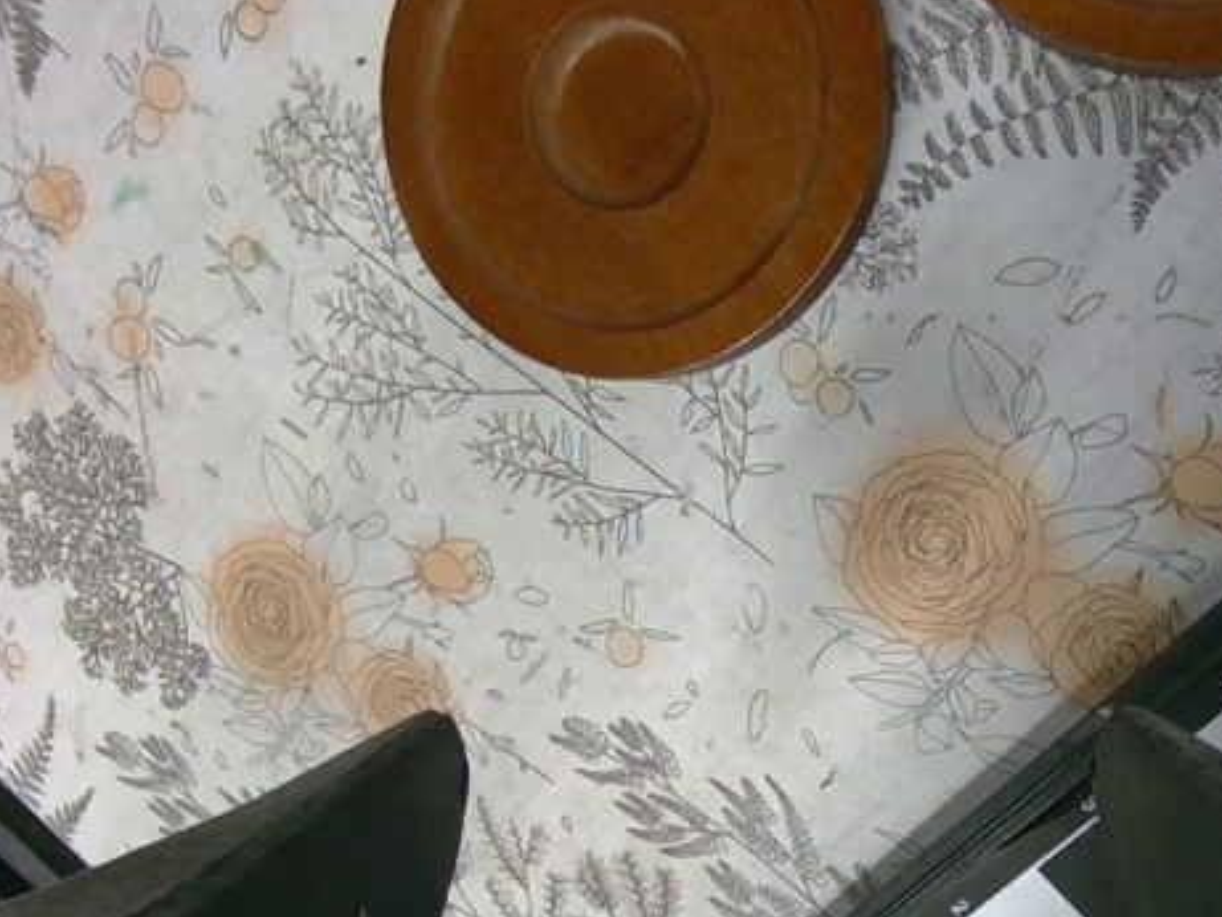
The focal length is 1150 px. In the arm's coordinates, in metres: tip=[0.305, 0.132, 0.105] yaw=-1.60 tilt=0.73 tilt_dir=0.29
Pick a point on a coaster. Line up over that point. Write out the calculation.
Coaster: pixel (637, 91)
Going straight down, the gripper lands at: (915, 596)
Error right in the image: about -0.058 m
Error up in the image: about 0.104 m
Image right, in the arm's axes = (cos(yaw), sin(yaw)) = (cos(-1.60), sin(-1.60)) = (-0.029, -1.000)
Image up, in the arm's axes = (-sin(yaw), cos(yaw)) = (1.000, -0.029)
Move = error right * image right + error up * image up = -0.058 * (-0.029, -1.000) + 0.104 * (1.000, -0.029) = (0.106, 0.055) m
Target = tip + move = (0.305, 0.132) + (0.106, 0.055) = (0.411, 0.187) m
Length of the move = sqrt(0.106^2 + 0.055^2) = 0.119 m
Lined up already (within 0.02 m)? 0.119 >= 0.02, so no
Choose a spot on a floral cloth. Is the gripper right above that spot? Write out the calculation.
Floral cloth: pixel (83, 390)
Going straight down, the gripper lands at: (915, 596)
Error right in the image: about -0.217 m
Error up in the image: about 0.045 m
Image right, in the arm's axes = (cos(yaw), sin(yaw)) = (cos(-1.60), sin(-1.60)) = (-0.029, -1.000)
Image up, in the arm's axes = (-sin(yaw), cos(yaw)) = (1.000, -0.029)
Move = error right * image right + error up * image up = -0.217 * (-0.029, -1.000) + 0.045 * (1.000, -0.029) = (0.051, 0.216) m
Target = tip + move = (0.305, 0.132) + (0.051, 0.216) = (0.356, 0.348) m
Length of the move = sqrt(0.051^2 + 0.216^2) = 0.222 m
Lined up (within 0.02 m)? 0.222 >= 0.02, so no
